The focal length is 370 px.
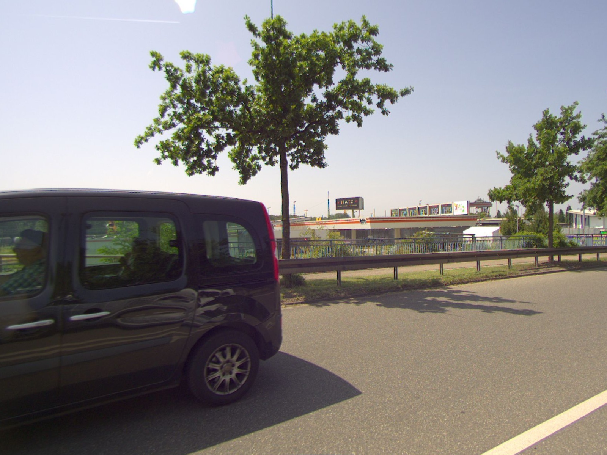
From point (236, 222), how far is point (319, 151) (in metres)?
6.80

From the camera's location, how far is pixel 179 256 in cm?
419

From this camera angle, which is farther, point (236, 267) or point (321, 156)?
point (321, 156)

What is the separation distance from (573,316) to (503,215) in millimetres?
62202

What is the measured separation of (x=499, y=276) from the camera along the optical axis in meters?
11.4

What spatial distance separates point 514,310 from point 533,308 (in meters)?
0.59

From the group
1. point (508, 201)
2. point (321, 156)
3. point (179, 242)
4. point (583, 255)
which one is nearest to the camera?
point (179, 242)

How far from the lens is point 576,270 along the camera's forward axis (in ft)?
42.5

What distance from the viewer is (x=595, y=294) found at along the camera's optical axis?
27.7 feet

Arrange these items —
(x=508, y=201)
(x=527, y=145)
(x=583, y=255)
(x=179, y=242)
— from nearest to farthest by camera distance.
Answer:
(x=179, y=242), (x=508, y=201), (x=527, y=145), (x=583, y=255)

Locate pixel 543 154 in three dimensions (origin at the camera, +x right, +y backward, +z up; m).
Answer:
(10.52, -15.92, 3.11)

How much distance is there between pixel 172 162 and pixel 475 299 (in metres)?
7.98

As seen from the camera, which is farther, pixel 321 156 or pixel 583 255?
pixel 583 255

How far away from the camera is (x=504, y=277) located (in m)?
10.9

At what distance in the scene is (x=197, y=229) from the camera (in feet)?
12.1

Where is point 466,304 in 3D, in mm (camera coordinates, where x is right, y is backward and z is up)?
(3218, -7197, -1459)

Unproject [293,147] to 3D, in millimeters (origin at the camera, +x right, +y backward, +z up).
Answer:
(-268, -10058, 2071)

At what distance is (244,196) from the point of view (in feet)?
12.6

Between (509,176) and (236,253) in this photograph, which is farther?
(509,176)

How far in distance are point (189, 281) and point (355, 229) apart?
1958 millimetres

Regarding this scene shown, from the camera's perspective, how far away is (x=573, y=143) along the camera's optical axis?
15360 millimetres

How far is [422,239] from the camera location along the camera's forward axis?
16.7 meters

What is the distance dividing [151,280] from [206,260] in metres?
0.48
